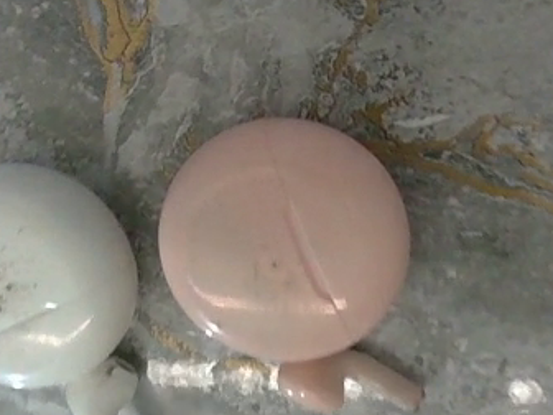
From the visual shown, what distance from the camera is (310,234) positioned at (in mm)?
118

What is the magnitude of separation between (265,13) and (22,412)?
0.383ft

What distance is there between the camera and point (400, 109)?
12.9 centimetres

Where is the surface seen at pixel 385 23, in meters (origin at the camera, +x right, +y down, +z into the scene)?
(0.021, -0.035, 0.125)

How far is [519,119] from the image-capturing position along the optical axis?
12.7cm

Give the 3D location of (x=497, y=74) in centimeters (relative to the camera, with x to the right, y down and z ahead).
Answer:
(4.3, -2.6, 12.5)

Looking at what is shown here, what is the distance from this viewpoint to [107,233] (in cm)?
13.5

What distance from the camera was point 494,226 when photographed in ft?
0.438

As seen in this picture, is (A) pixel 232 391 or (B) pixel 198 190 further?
(A) pixel 232 391

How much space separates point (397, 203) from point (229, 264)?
0.034 meters

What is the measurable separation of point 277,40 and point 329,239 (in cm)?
4.2

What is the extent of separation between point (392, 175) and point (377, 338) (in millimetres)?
38

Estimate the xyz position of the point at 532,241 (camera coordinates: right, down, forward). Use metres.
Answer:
(0.053, 0.007, 0.133)

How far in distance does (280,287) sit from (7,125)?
0.235 ft

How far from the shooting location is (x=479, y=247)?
0.135 metres

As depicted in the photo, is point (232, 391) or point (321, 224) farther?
point (232, 391)

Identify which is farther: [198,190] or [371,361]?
[371,361]

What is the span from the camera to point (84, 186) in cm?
13.7

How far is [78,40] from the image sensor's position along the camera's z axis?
0.134 metres

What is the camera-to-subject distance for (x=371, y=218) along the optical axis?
0.386 ft

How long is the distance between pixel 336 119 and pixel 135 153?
44 millimetres
